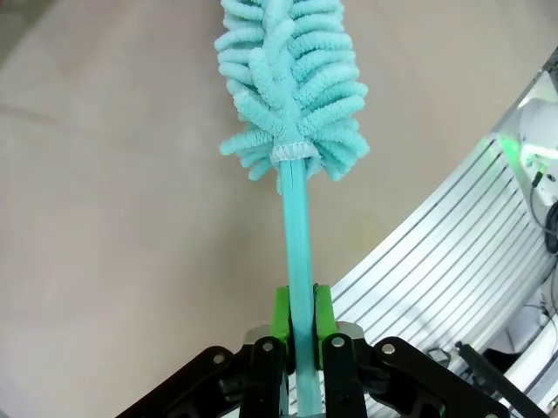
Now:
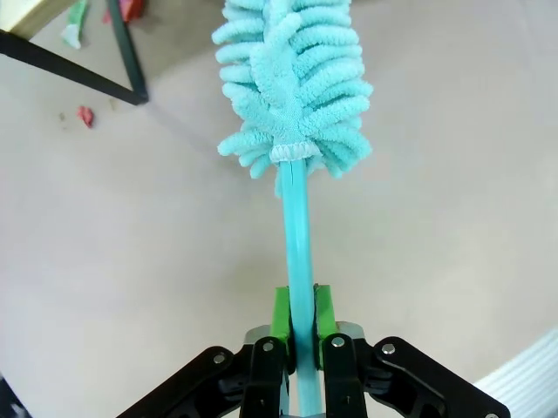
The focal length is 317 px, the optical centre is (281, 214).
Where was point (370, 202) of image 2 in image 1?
[154, 97]
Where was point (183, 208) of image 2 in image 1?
[26, 166]
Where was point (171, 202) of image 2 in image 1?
[18, 165]
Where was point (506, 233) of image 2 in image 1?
hidden
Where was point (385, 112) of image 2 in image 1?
[147, 21]
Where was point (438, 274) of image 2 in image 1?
hidden
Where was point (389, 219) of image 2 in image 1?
[176, 104]
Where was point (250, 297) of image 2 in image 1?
[91, 218]
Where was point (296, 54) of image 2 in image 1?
moved
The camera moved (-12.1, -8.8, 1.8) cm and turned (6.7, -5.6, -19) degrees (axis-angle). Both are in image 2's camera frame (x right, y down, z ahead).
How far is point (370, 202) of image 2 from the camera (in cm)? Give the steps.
Same point in image 1: (154, 97)
Lens distortion: too large to triangulate
Depth by eye ≈ 24.5 cm
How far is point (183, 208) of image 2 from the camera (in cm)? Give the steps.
Same point in image 1: (26, 166)
Lens distortion: too large to triangulate
Depth by eye ≈ 24.5 cm
